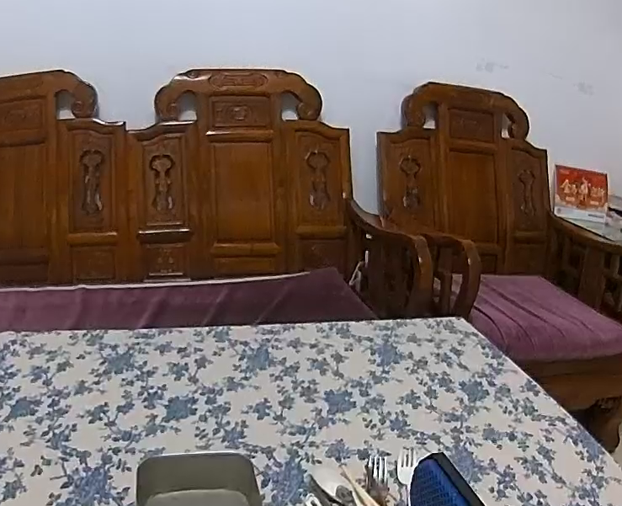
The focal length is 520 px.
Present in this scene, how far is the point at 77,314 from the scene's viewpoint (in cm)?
122.2

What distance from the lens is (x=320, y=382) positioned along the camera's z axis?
0.787 m

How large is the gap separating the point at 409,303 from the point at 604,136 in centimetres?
142.1

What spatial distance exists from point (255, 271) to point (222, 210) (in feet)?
0.706

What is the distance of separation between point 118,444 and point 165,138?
1.141 m

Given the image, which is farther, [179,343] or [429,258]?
[429,258]

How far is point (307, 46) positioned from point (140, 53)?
53.2cm

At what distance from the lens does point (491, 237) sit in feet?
5.875

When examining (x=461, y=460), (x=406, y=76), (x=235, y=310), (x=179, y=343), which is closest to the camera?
(x=461, y=460)

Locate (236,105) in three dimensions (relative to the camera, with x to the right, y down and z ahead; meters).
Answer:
(-0.218, -0.466, 1.575)

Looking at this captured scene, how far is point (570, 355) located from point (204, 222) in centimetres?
112.3

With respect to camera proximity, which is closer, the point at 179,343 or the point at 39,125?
the point at 179,343

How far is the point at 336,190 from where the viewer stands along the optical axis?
1658mm

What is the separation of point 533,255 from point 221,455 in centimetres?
161.0

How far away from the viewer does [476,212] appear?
1.777m

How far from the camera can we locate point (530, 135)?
1.827 m

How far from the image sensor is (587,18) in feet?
5.892

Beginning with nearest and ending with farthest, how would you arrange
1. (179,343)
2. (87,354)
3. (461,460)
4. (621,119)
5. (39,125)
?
(461,460) < (87,354) < (179,343) < (39,125) < (621,119)

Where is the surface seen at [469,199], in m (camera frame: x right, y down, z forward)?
(0.562, -0.193, 1.768)

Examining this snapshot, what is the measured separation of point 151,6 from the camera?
4.804ft

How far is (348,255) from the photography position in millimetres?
1653

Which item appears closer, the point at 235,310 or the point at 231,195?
the point at 235,310

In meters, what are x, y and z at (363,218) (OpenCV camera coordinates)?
(0.151, -0.099, 1.482)
